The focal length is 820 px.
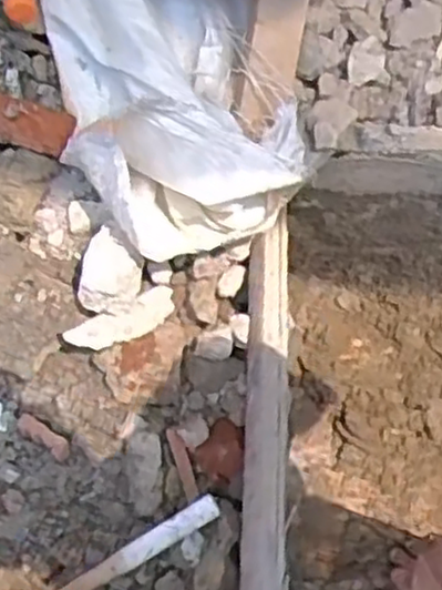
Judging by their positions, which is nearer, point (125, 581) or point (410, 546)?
point (125, 581)

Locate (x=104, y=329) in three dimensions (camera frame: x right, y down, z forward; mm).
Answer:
(-124, 37, 879)

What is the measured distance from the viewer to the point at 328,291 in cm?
121.6

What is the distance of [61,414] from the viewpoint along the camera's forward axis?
0.923 m

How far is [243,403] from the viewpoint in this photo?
93.4 centimetres

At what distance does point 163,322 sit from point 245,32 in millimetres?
329

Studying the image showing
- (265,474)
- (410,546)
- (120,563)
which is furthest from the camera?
(410,546)

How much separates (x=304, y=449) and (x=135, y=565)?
31.4cm

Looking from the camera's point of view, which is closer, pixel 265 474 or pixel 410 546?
pixel 265 474

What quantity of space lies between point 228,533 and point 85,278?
33.2 cm

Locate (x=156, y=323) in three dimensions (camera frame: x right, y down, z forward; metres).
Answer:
(-0.070, 0.031, 0.905)

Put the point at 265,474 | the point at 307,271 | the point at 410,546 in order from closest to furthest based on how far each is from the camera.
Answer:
the point at 265,474
the point at 410,546
the point at 307,271

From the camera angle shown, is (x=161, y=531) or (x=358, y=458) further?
(x=358, y=458)

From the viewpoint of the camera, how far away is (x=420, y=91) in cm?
100.0

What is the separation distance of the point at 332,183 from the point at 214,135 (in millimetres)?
273

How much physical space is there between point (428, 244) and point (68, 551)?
2.123 ft

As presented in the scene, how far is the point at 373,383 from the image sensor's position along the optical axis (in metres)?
1.177

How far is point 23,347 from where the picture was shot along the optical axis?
2.847ft

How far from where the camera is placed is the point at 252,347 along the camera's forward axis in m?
0.923

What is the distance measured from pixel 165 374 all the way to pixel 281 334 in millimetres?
137

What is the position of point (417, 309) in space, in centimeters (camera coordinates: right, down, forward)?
(29.0, 2.2, 120.9)

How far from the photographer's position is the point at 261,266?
938mm

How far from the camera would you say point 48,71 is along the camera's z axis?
2.932 ft
